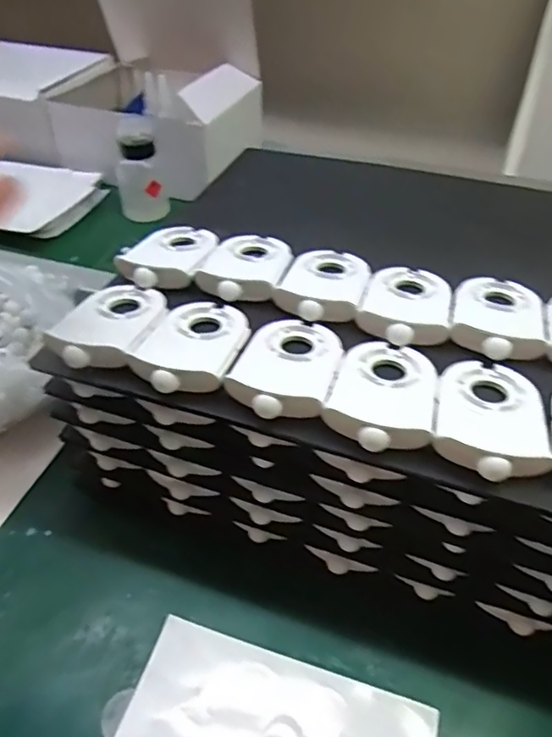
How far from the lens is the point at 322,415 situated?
31.8 centimetres

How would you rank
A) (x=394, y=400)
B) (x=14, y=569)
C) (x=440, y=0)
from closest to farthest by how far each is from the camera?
(x=394, y=400)
(x=14, y=569)
(x=440, y=0)

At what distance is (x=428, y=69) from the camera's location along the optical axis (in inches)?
67.22

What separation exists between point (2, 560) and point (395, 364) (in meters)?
0.302

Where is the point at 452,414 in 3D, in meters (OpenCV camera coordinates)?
(0.097, 0.025, 0.316)

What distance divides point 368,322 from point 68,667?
284 millimetres

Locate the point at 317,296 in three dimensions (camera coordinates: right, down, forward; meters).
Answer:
(0.028, -0.049, 0.394)

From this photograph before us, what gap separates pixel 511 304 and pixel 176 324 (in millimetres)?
227

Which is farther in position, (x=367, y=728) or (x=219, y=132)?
(x=219, y=132)

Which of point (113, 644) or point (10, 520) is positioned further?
point (10, 520)

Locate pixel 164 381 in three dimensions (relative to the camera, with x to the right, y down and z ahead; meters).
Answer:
(-0.063, 0.007, 0.327)

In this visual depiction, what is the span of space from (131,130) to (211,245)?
36.3 centimetres

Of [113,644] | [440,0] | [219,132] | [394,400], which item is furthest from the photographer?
[440,0]

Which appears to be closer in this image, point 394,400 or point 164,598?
point 394,400

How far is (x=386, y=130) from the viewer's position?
1.819 metres

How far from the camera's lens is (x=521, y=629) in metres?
0.360

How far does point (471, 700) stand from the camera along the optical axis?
35.3 cm

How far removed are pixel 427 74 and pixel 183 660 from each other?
5.888 ft

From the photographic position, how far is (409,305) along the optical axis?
39.1 cm

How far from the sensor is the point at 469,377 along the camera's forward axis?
0.341 meters

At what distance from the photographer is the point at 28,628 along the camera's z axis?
368 mm

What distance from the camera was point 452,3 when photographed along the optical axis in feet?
5.245

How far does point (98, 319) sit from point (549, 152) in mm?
1804
